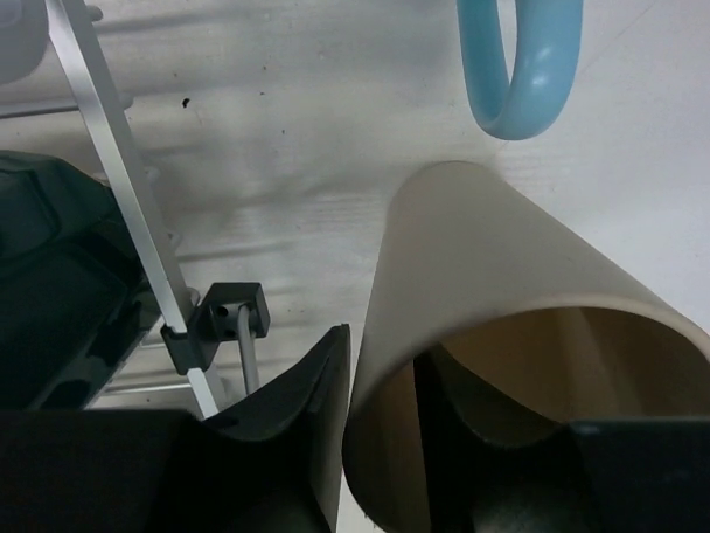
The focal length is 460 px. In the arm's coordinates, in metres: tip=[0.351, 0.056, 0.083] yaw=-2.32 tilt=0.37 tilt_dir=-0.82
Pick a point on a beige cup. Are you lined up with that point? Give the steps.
Beige cup: at (481, 276)
Spot straight below the gripper: (378, 315)
Gap right in the picture ≈ 0.020 m
Gap up in the picture ≈ 0.038 m
Picture right, in the arm's axes = (cos(yaw), sin(yaw)) = (cos(-2.32), sin(-2.32)) = (-0.681, -0.732)
Picture up, in the arm's axes = (-sin(yaw), cos(yaw)) = (0.732, -0.681)
Move = gap right × picture right + gap up × picture up = 0.020 × (-0.681, -0.732) + 0.038 × (0.732, -0.681) = (0.014, -0.041) m
Target = tip + move = (0.351, 0.056) + (0.014, -0.041) = (0.365, 0.015) m
Distance to move = √(0.014² + (-0.041)²) = 0.043 m
Lined up (within 0.02 m)? 0.043 ≥ 0.02, so no
